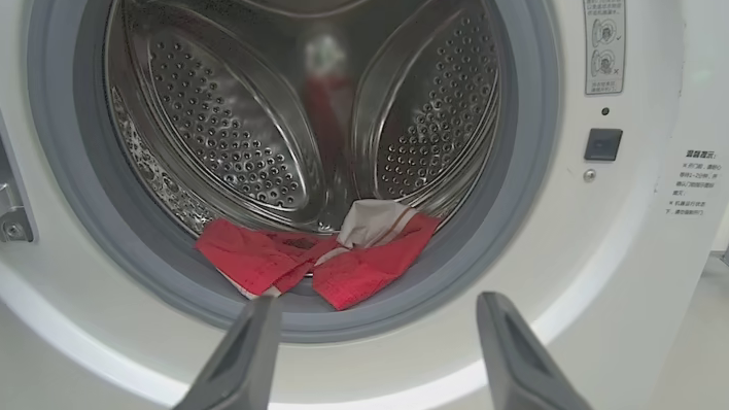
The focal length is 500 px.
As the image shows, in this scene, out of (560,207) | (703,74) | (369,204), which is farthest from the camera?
(369,204)

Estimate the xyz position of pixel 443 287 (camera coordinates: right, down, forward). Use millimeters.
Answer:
(60, 65, 379)

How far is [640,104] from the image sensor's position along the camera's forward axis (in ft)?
1.076

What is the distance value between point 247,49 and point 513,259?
0.441 metres

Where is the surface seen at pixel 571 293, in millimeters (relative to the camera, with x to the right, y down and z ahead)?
(158, 68, 376)

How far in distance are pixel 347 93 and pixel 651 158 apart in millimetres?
410

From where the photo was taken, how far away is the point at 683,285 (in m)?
0.367

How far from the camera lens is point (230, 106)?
0.665 metres

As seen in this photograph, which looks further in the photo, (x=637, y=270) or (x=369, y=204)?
(x=369, y=204)

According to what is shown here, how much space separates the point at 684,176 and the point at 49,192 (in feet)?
1.398

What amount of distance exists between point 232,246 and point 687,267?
0.357 m

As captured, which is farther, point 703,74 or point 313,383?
point 313,383

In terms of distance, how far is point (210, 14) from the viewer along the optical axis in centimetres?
64.1

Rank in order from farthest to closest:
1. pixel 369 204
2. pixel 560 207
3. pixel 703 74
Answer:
1. pixel 369 204
2. pixel 560 207
3. pixel 703 74

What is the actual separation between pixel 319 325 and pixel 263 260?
0.077 meters

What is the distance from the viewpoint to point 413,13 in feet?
2.038

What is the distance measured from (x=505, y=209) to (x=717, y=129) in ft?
0.464

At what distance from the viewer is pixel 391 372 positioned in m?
0.407

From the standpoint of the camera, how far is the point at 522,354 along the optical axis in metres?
0.085

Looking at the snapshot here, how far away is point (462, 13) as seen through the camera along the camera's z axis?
2.050 feet

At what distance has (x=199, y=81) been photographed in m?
0.654

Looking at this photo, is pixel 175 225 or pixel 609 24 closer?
pixel 609 24

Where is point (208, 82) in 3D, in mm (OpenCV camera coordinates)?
(-196, -151, 655)
